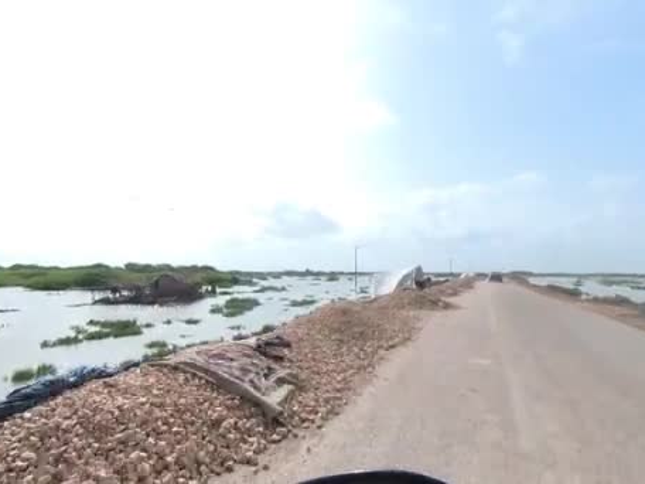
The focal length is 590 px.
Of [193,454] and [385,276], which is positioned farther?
[385,276]

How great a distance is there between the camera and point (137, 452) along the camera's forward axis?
247 inches

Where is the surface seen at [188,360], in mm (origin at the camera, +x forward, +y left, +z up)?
(9666, 2187, -1936)

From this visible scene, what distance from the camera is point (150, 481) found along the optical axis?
589 centimetres

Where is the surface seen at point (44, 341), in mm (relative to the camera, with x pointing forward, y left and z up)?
(25580, 12043, -4329)

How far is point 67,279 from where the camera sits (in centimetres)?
7261

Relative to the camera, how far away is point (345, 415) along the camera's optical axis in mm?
9227

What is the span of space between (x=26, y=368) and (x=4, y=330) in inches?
526

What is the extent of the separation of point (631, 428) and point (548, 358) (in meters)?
7.14

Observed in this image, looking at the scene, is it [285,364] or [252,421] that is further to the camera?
[285,364]

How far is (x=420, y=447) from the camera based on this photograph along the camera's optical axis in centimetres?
768

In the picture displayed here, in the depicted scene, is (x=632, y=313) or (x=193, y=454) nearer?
(x=193, y=454)

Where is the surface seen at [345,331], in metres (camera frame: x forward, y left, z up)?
(17.70, -0.70, -2.70)

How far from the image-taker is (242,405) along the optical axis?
27.6ft

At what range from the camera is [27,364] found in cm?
2004

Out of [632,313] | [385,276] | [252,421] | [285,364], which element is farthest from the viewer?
[385,276]

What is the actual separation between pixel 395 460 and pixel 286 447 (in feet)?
4.68

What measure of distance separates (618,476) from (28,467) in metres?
6.44

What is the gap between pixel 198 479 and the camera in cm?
626

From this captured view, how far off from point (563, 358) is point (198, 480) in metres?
13.0

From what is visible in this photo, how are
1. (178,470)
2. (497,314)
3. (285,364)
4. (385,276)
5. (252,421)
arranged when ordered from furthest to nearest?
1. (385,276)
2. (497,314)
3. (285,364)
4. (252,421)
5. (178,470)

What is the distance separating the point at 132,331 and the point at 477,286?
56382mm

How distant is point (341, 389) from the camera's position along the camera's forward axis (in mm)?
10813
